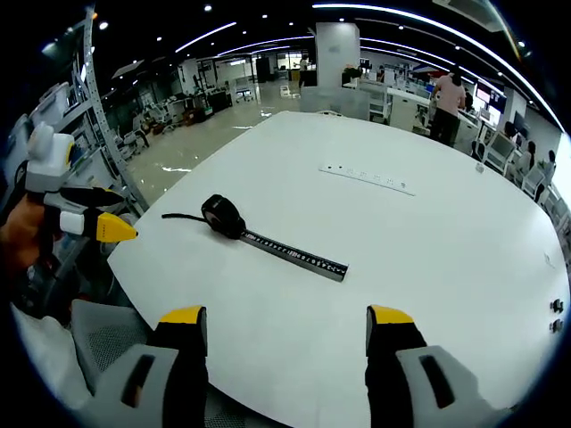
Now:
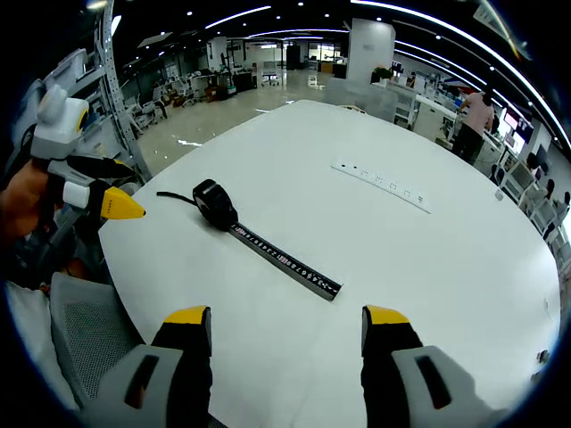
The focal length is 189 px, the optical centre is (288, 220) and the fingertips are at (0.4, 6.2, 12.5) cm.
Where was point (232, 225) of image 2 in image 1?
[241, 232]
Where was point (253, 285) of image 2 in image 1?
[266, 283]
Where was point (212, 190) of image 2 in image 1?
[220, 203]
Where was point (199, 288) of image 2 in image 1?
[213, 295]
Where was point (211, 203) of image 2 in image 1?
[221, 216]
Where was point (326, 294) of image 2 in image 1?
[336, 276]
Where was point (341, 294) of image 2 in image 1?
[348, 274]
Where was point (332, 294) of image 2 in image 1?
[341, 275]
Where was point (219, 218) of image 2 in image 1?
[229, 229]
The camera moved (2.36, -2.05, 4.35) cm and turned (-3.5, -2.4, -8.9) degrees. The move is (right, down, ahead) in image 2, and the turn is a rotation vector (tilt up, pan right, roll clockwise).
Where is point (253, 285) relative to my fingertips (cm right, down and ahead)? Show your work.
Match in image 1: (266, 283)
Lens distortion: too large to triangulate
Estimated depth ≈ 28.0 cm
Right of the camera ≈ -5.4 cm
Down from the camera ≈ 10.2 cm
From the fingertips = (right, down, depth) − fingertips = (-5.4, 10.2, 28.0) − (0.4, 6.2, 12.5) = (-5.8, 4.0, 15.5) cm
Between the fingers? no
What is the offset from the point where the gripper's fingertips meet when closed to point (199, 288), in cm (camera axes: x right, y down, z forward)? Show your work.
Match in image 1: (213, 295)
Lens distortion: too large to triangulate
Estimated depth ≈ 27.3 cm
Right of the camera ≈ -14.7 cm
Down from the camera ≈ 11.2 cm
From the fingertips = (right, down, depth) − fingertips = (-14.7, 11.2, 27.3) − (0.4, 6.2, 12.5) = (-15.1, 5.0, 14.8) cm
Between the fingers? no
